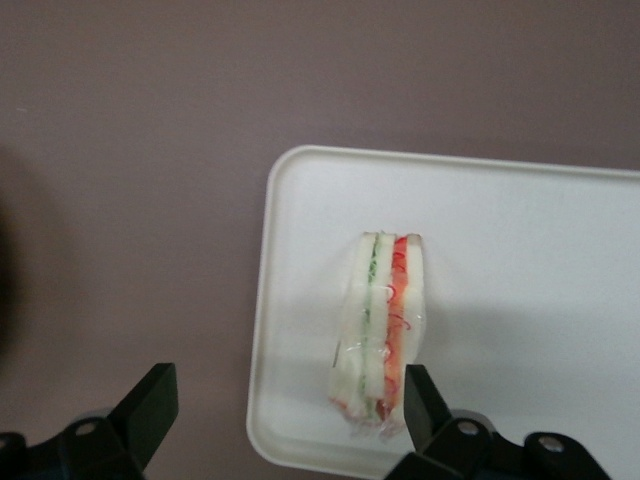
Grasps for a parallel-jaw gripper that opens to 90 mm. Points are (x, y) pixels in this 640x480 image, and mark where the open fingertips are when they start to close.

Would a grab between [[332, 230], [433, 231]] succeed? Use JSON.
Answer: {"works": false, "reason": "slips"}

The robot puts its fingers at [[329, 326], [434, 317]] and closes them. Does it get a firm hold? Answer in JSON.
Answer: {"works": true}

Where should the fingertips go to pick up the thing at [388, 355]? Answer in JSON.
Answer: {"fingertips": [[329, 308], [434, 329]]}

